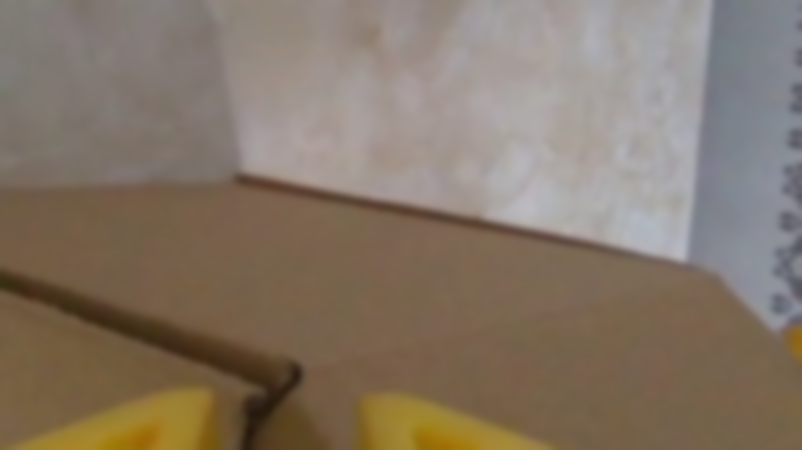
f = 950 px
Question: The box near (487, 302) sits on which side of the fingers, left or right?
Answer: right

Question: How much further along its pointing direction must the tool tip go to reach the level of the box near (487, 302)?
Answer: about 5 centimeters

